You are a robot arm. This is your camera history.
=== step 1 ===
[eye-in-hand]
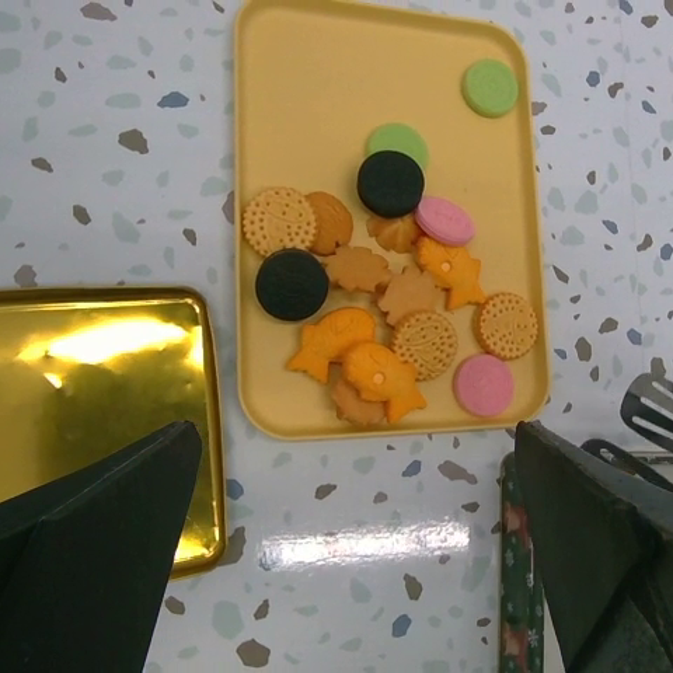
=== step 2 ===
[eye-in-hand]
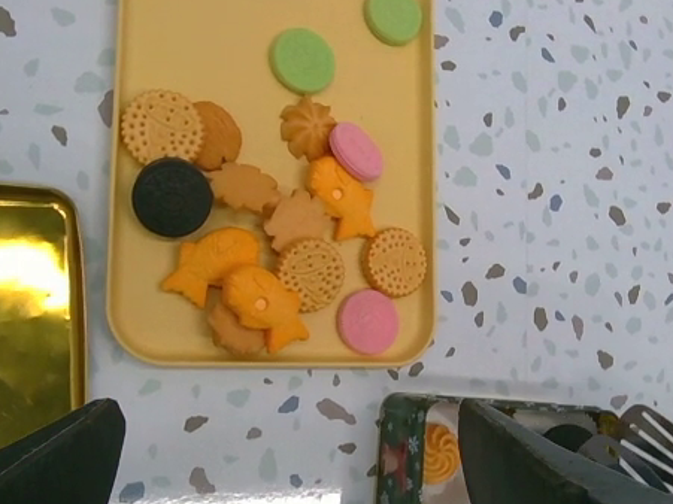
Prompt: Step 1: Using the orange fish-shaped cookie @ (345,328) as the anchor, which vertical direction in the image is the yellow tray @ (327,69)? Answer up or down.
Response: Up

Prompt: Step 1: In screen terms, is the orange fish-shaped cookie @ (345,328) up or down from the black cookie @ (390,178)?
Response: Down

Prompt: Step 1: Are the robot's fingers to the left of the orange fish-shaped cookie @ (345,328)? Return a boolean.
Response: False

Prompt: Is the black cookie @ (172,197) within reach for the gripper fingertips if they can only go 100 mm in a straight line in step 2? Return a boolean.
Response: False

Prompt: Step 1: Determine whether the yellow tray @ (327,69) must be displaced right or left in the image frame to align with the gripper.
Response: Right

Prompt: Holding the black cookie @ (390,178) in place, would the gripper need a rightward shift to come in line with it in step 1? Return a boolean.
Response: True

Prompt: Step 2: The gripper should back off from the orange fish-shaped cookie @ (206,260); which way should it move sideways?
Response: Right

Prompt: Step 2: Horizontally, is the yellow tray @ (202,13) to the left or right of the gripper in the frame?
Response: Left

